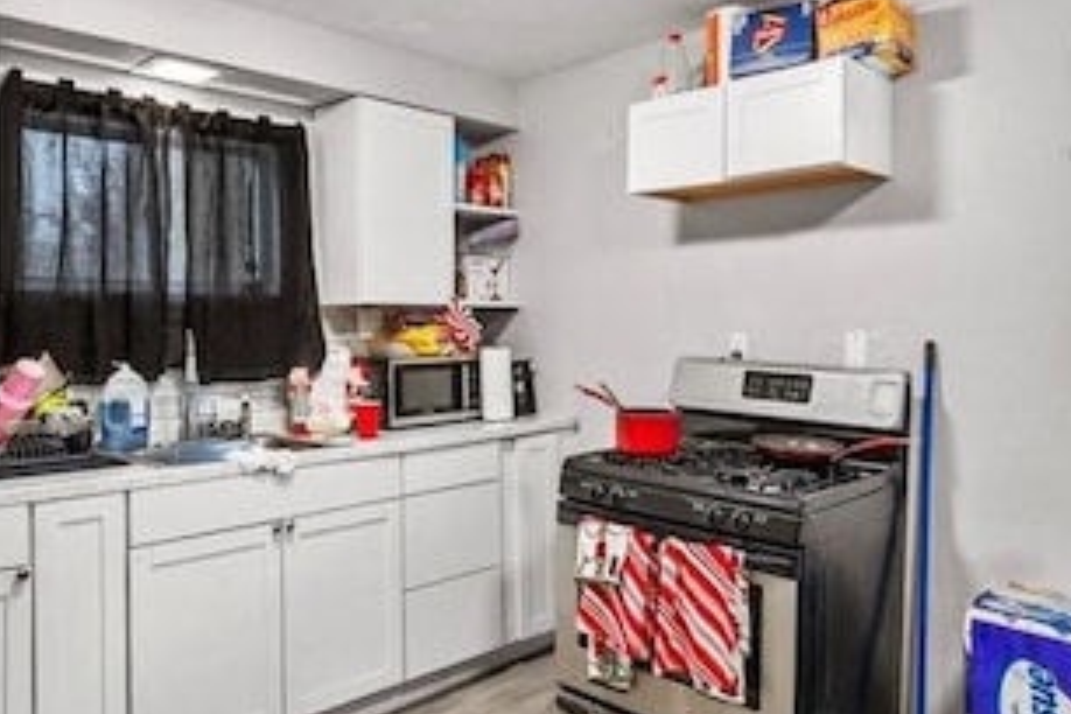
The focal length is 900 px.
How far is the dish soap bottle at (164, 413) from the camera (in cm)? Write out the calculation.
Opposite edges: (166, 371), (166, 447)
Actual size ≈ 26.4 cm
Size in pixels = 447 − 371 = 76 px
Distance from the camera = focal length × actual size / size in pixels = 900 × 26.4 / 76 = 312.6 cm
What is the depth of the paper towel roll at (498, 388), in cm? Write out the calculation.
Opposite edges: (495, 346), (498, 422)
Actual size ≈ 31.6 cm
Size in pixels = √((498 − 495)² + (422 − 346)²) = 76 px
Distance from the camera = focal length × actual size / size in pixels = 900 × 31.6 / 76 = 374.2 cm
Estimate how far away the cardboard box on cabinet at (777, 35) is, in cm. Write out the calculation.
Opposite edges: (729, 39), (816, 39)
Actual size ≈ 26.6 cm
Size in pixels = 816 − 729 = 87 px
Distance from the camera = focal length × actual size / size in pixels = 900 × 26.6 / 87 = 275.2 cm
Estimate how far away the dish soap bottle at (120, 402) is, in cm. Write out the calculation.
Opposite edges: (123, 362), (123, 454)
Actual size ≈ 30.4 cm
Size in pixels = 454 − 362 = 92 px
Distance from the camera = focal length × actual size / size in pixels = 900 × 30.4 / 92 = 297.4 cm
